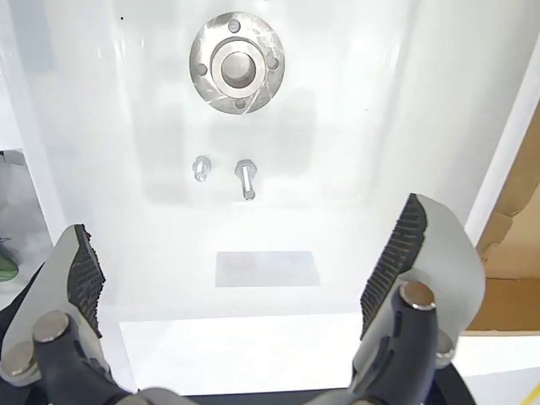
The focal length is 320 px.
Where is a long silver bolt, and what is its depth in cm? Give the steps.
Location: (246, 169)
Endpoints: (245, 159), (245, 199)
Size in pixels = 199 - 159 = 40 px
Actual size ≈ 2.8 cm
Depth = focal length · actual size / size in pixels = 320 · 2.8 / 40 = 22.4 cm
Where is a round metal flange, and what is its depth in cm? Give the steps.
Location: (237, 60)
Endpoints: (236, 12), (236, 113)
Size in pixels = 113 - 12 = 101 px
Actual size ≈ 5.5 cm
Depth = focal length · actual size / size in pixels = 320 · 5.5 / 101 = 17.4 cm
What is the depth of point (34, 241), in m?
1.149
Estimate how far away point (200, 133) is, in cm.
21.0
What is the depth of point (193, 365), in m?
0.337
